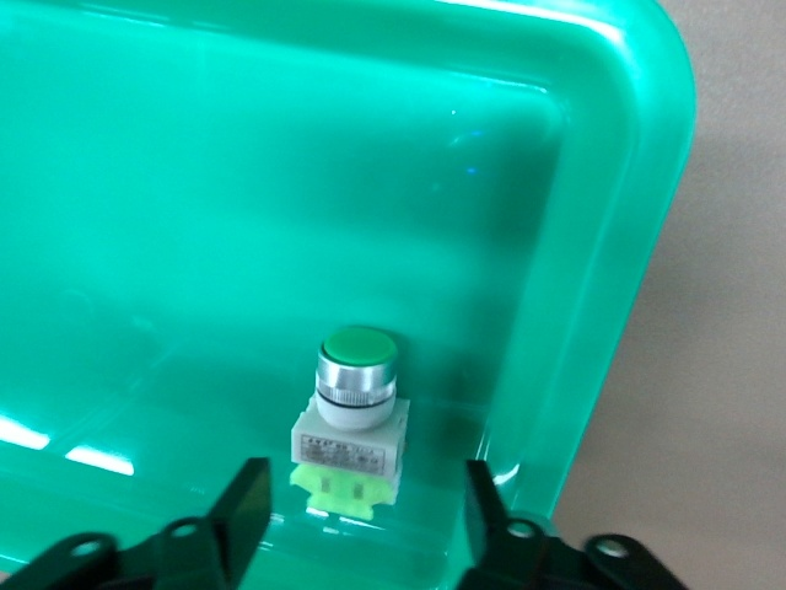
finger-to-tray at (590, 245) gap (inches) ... 4.2
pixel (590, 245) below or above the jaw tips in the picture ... above
